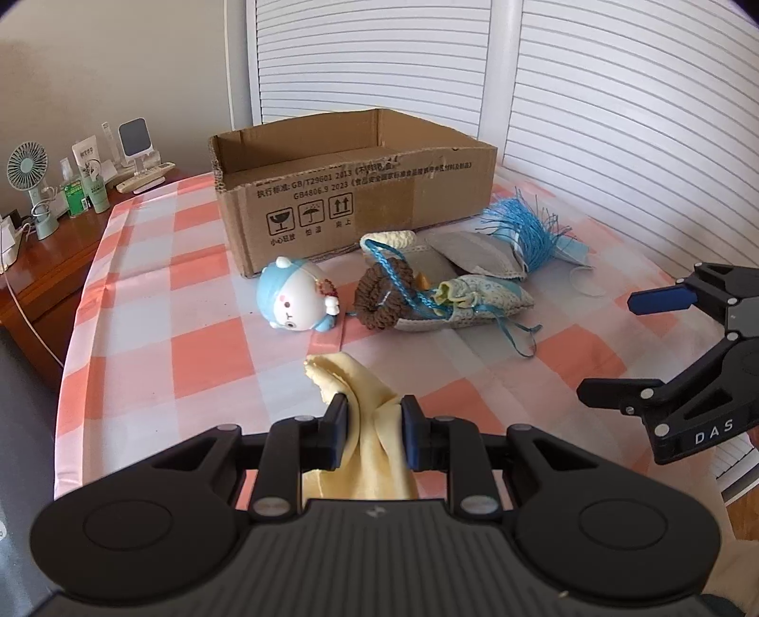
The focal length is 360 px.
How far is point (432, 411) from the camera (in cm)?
18.1
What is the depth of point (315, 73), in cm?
68.3
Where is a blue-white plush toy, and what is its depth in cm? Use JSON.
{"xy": [296, 296], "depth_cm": 19.7}
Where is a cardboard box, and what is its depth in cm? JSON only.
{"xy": [301, 187], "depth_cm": 23.1}
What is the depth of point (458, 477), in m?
0.07
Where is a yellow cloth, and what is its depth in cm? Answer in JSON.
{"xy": [373, 470], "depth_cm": 12.5}
